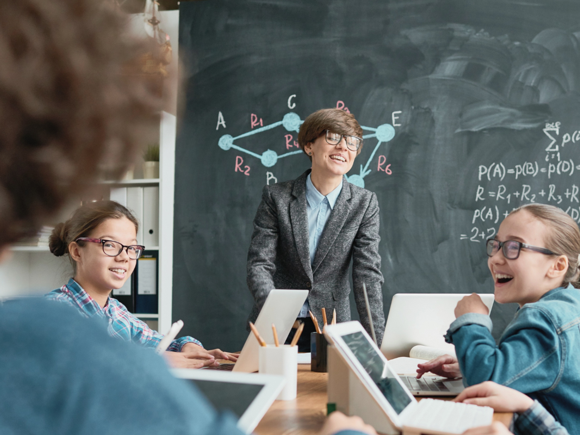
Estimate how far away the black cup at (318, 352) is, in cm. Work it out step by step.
Edge pixels: (319, 333), (319, 372)
Actual span across the line of sight ≈ 11.2 cm
Span in the image = 372 − 333 = 39 px
Focal length ≈ 510 px
Distance = focal length × actual span / span in the image = 510 × 11.2 / 39 = 146.5 cm
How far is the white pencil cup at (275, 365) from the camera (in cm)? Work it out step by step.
Edge pixels: (279, 345), (279, 400)
Actual span across the line of sight ≈ 12.4 cm
Span in the image = 400 − 345 = 55 px
Distance = focal length × actual span / span in the image = 510 × 12.4 / 55 = 115.0 cm
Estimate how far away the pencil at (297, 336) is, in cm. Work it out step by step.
Edge pixels: (302, 322), (292, 346)
Actual span across the line of sight ≈ 6.0 cm
Span in the image = √((302 − 292)² + (346 − 322)²) = 26 px
Distance = focal length × actual span / span in the image = 510 × 6.0 / 26 = 117.7 cm
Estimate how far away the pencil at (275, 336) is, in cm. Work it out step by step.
Edge pixels: (272, 323), (277, 347)
Actual span across the line of sight ≈ 5.5 cm
Span in the image = √((277 − 272)² + (347 − 323)²) = 25 px
Distance = focal length × actual span / span in the image = 510 × 5.5 / 25 = 112.2 cm
